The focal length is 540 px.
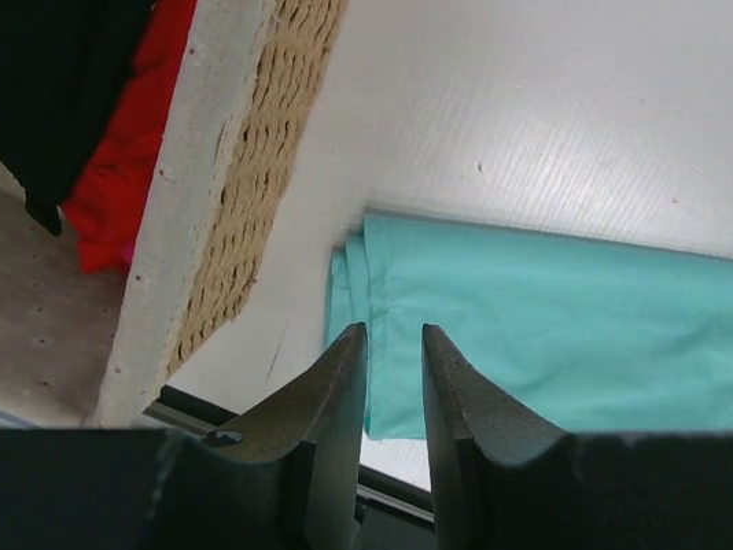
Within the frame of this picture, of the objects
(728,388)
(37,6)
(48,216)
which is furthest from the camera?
(728,388)

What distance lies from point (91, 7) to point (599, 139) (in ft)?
1.019

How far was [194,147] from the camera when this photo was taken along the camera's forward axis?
207mm

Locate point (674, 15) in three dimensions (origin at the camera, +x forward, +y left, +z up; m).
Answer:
(0.316, -0.189, 0.160)

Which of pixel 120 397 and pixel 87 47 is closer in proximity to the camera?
pixel 120 397

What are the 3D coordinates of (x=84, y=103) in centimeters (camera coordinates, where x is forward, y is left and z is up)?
(31.3, 16.0, 9.7)

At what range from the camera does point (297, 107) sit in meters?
0.338

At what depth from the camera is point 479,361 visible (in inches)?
15.86

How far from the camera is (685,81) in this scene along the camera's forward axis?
327mm

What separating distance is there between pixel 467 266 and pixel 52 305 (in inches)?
10.35

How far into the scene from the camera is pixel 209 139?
0.212 m

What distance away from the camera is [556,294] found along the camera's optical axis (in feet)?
1.239

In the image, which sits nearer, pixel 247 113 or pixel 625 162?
pixel 247 113

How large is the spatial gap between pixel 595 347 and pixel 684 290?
0.074 m

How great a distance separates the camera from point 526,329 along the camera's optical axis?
1.281 feet

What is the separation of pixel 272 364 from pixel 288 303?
0.186ft

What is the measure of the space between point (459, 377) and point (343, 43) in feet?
1.005

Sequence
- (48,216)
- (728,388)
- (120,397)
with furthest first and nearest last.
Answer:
(728,388) → (48,216) → (120,397)

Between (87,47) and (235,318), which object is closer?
(87,47)

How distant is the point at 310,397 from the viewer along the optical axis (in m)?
0.093

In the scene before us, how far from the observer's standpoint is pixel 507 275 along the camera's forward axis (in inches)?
14.87

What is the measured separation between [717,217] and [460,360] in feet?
1.082

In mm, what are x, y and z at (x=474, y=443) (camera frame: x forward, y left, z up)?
(70, -14, -22)
